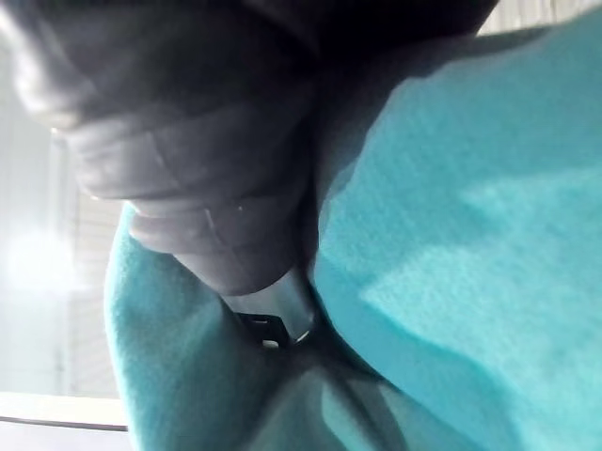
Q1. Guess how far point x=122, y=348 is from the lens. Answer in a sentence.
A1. It's about 3 in away.

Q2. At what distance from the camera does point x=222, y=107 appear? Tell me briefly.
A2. 2 in, roughly.

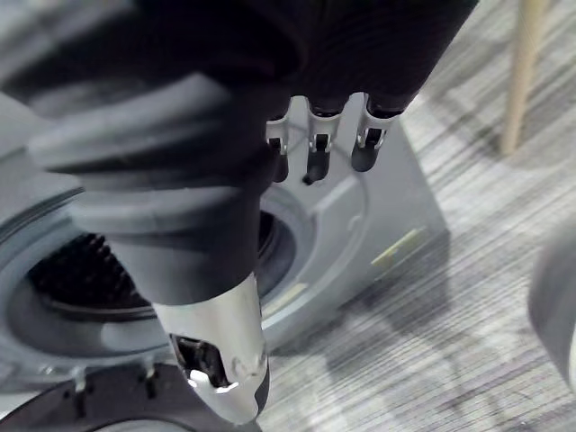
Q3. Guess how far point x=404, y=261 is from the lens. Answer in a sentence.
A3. It's about 24 in away.

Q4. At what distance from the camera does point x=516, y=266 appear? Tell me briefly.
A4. 19 in, roughly.

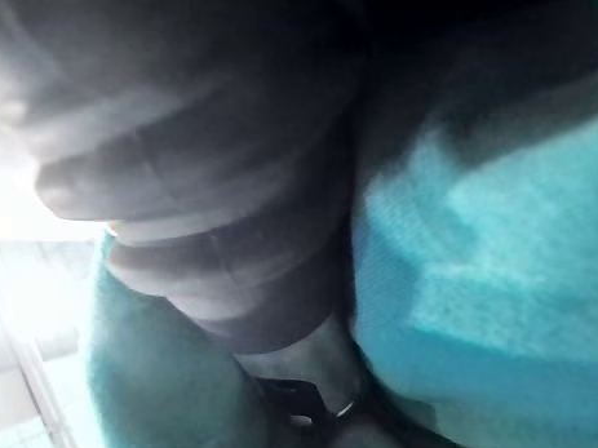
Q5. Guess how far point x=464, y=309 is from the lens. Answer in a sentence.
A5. It's about 2 in away.

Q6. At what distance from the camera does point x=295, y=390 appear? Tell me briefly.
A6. 3 in, roughly.

